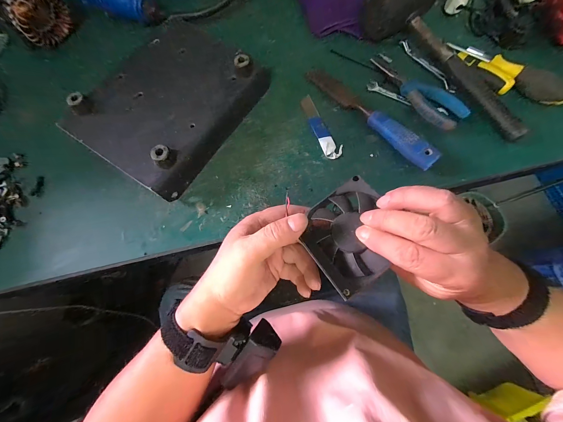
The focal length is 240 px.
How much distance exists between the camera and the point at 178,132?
30.1 centimetres

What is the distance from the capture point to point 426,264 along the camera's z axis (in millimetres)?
165

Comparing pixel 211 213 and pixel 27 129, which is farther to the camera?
pixel 27 129

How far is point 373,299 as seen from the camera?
470mm

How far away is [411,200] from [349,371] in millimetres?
175

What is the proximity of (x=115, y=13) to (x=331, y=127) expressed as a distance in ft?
1.306

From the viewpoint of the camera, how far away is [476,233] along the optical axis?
0.168 meters

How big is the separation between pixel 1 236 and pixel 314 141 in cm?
42.7

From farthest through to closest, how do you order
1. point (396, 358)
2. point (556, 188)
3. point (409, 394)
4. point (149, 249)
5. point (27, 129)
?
point (556, 188) → point (27, 129) → point (149, 249) → point (396, 358) → point (409, 394)

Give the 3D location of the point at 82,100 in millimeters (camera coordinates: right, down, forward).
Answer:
(-252, -140, 302)

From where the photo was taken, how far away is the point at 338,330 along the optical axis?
291 mm

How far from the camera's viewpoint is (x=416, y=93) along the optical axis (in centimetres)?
33.9

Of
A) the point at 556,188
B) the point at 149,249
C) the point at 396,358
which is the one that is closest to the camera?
the point at 396,358

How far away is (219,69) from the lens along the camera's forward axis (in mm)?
318

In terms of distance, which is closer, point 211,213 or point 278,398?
point 278,398

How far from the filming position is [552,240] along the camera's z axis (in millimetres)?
1145

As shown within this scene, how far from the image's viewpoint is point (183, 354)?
200 millimetres

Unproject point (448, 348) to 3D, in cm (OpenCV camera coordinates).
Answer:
(65.0, 53.5, 92.8)

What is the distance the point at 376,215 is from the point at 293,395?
0.598 feet

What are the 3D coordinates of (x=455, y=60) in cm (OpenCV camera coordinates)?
(24.8, -21.5, 33.9)

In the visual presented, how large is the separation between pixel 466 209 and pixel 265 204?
8.29 inches

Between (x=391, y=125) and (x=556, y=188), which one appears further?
(x=556, y=188)

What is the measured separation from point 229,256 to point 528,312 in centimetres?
26.5
